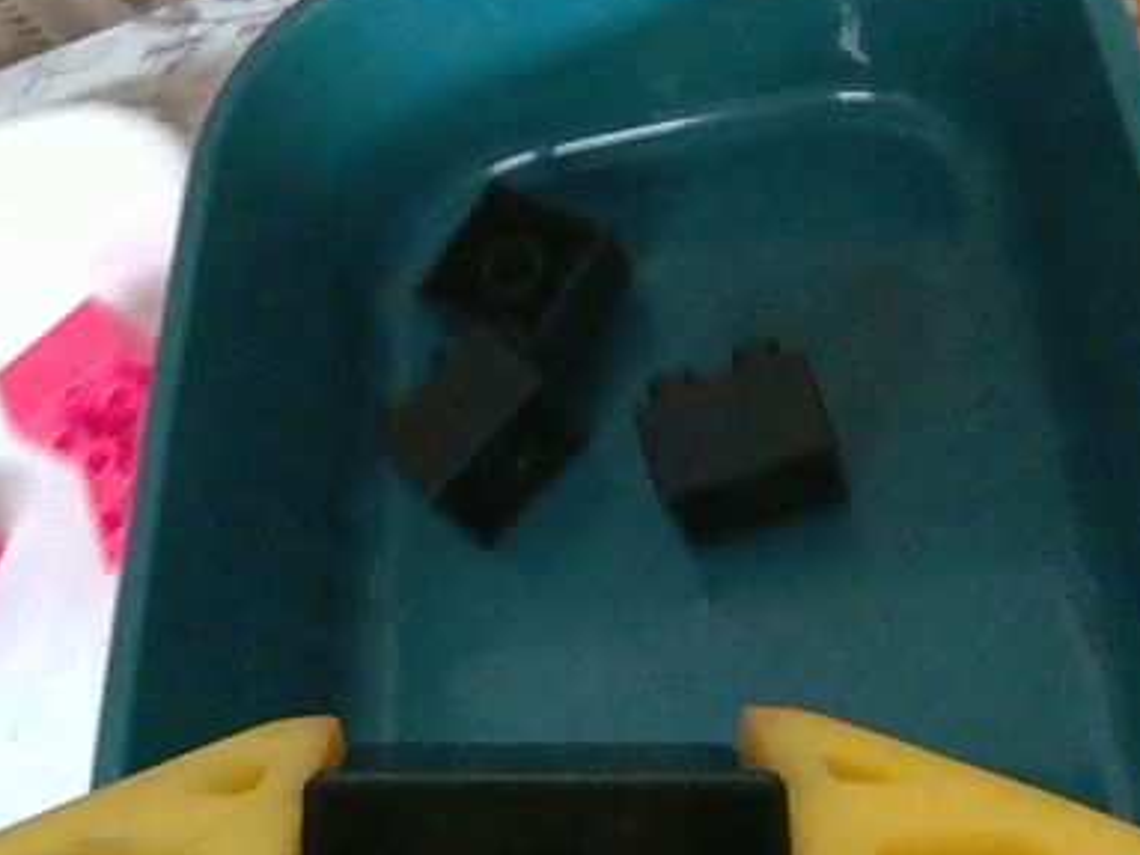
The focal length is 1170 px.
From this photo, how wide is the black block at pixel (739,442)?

about 3.1 cm

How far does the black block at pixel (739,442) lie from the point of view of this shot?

about 19.8 cm

